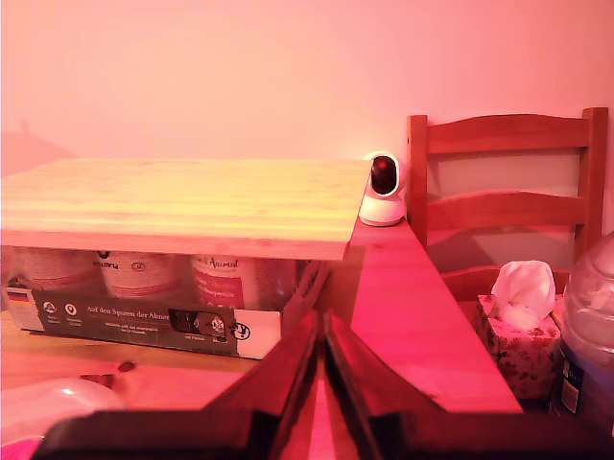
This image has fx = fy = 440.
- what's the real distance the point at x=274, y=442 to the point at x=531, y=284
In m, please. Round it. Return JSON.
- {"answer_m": 0.57}
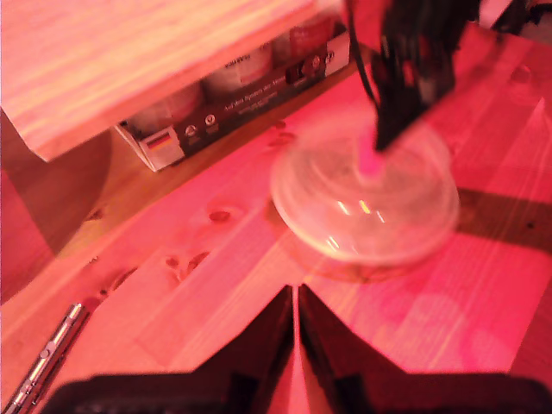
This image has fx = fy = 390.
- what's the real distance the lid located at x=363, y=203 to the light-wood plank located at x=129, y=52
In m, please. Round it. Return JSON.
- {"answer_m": 0.28}
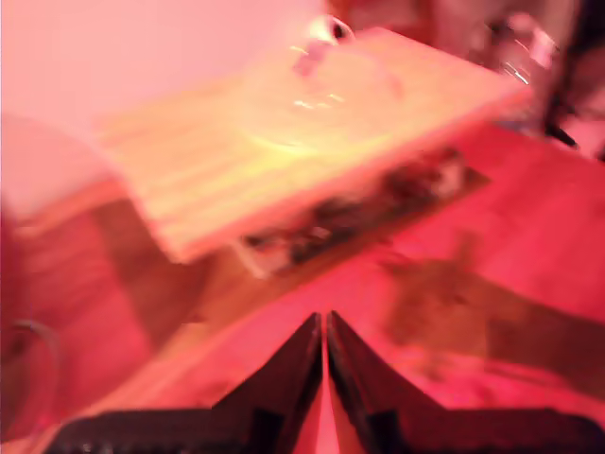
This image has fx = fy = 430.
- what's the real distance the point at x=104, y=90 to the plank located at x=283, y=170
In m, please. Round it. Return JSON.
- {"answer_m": 0.37}
